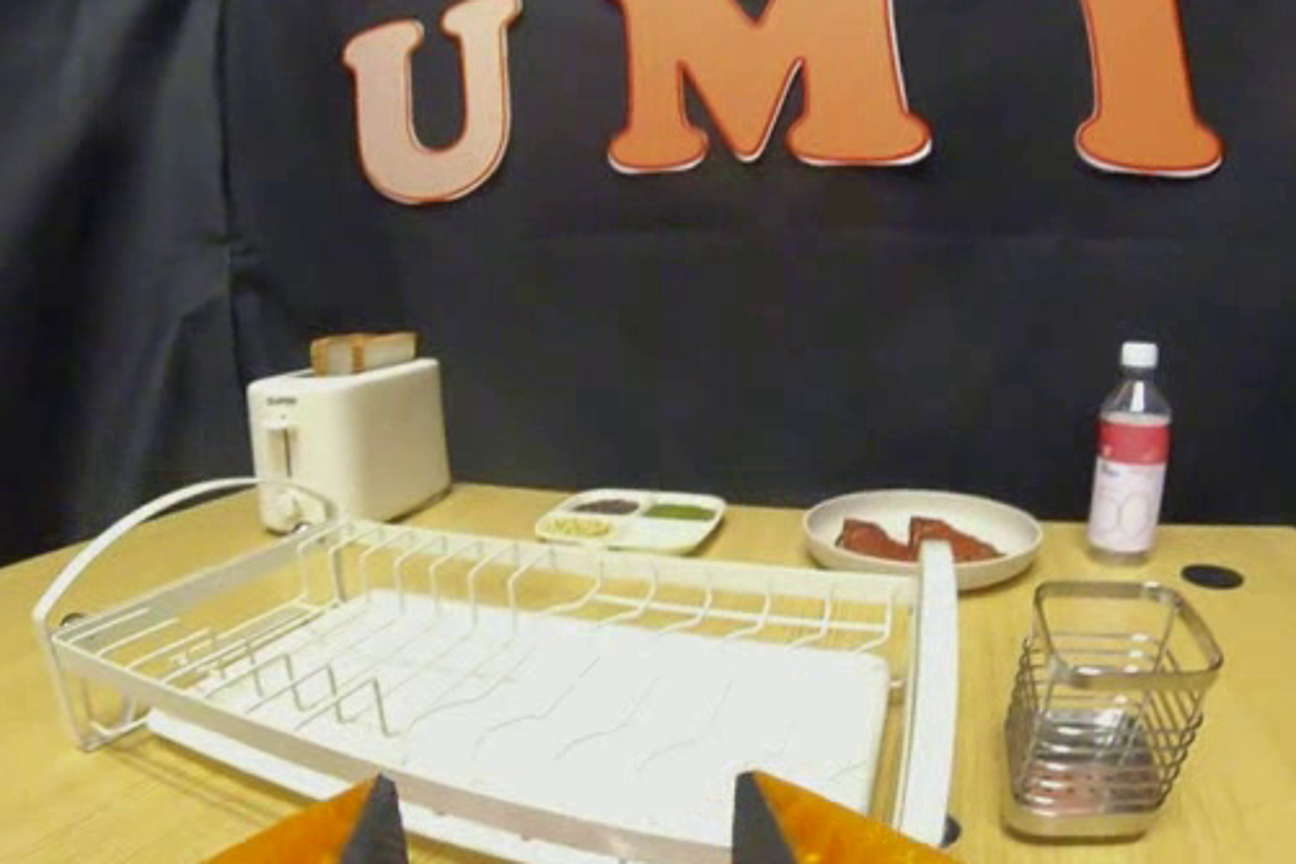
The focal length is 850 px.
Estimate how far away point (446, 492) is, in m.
0.930
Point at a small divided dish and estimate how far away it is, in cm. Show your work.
Location: (632, 518)
Endpoints: (545, 514), (718, 527)
Size in the image = √((718 − 545)² + (527 − 514)²) = 173 px
Actual size ≈ 16.4 cm
Distance from the camera = focal length × actual size ÷ size in the image = 850 × 16.4 ÷ 173 = 80.6 cm
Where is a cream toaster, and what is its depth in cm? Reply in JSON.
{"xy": [347, 435], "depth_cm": 69.9}
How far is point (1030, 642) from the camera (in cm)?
34.1
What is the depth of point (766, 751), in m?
0.371
